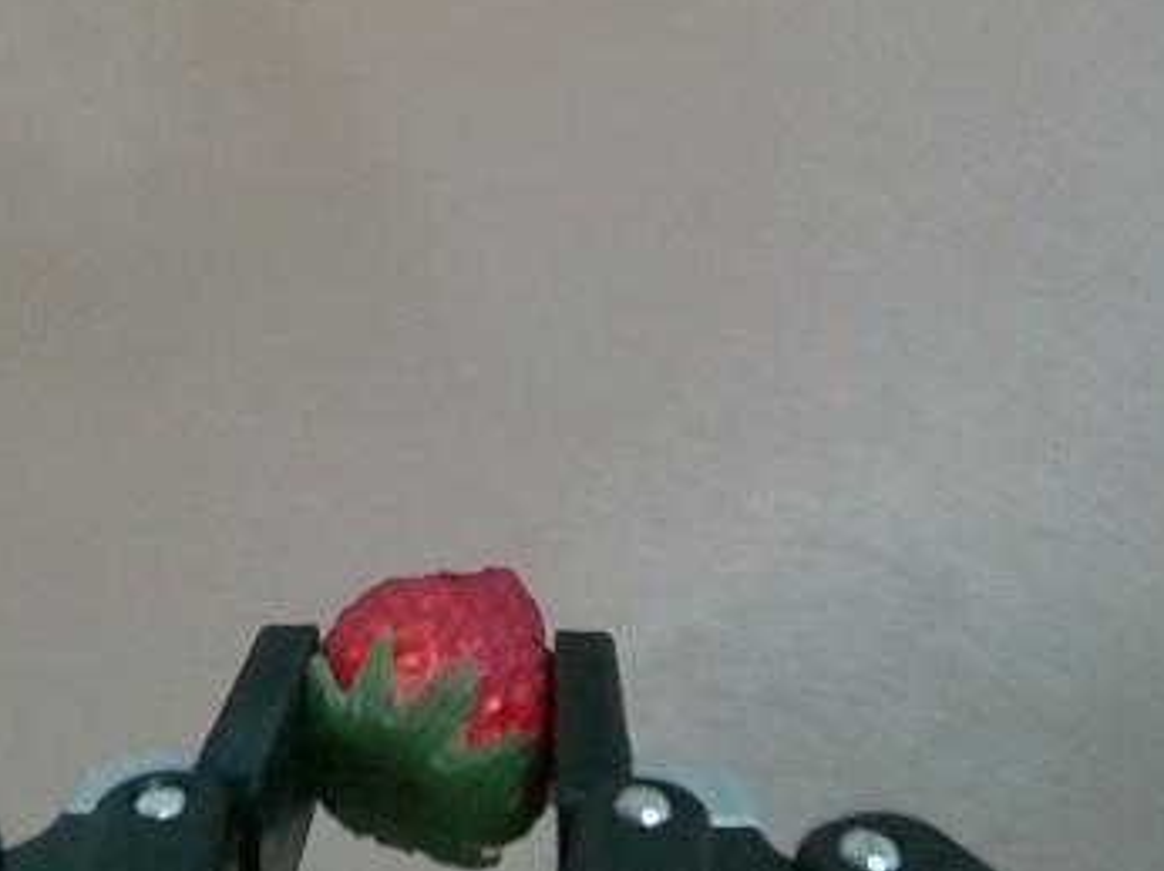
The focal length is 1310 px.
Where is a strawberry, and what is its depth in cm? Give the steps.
Pixel: (432, 667)
Edge pixels: (430, 576), (430, 855)
Apparent size = 855 − 576 = 279 px
True size ≈ 3.0 cm
Depth = focal length × true size / apparent size = 1310 × 3.0 / 279 = 14.1 cm
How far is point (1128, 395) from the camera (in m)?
0.311
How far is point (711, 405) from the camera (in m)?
0.305
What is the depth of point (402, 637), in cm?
14.4
